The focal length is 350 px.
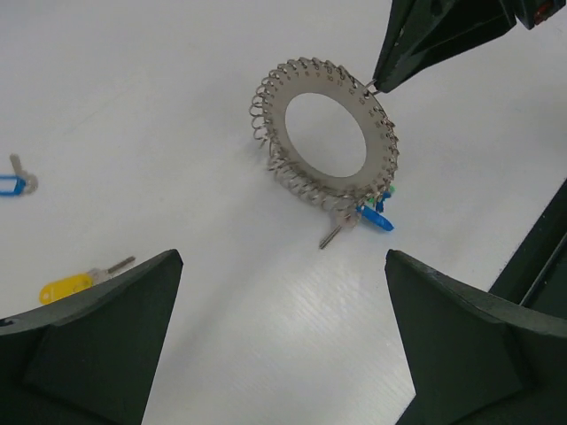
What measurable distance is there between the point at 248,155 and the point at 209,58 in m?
0.148

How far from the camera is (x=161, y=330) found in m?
0.129

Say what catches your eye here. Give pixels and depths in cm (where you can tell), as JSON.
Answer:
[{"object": "ring", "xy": [319, 183]}, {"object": "yellow key", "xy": [66, 285], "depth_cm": 32.1}]

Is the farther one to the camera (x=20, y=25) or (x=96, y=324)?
(x=20, y=25)

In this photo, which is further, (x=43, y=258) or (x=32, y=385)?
(x=43, y=258)

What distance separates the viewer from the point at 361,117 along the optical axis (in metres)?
0.271

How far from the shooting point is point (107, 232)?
1.140 ft

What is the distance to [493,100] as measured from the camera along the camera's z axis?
0.427 m

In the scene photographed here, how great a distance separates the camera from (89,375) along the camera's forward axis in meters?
0.082

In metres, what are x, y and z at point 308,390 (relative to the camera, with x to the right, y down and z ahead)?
(0.021, 0.152, 0.304)

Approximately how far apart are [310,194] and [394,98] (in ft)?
0.576

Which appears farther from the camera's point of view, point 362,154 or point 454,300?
point 362,154

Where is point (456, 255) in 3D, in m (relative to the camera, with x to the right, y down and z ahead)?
(0.176, 0.038, 0.354)

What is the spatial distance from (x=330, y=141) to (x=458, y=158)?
149 mm

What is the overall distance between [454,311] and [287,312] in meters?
0.249

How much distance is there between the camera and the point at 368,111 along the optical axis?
263 mm

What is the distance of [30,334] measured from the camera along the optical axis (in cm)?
6.4

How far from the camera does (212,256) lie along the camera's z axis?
34.3 cm
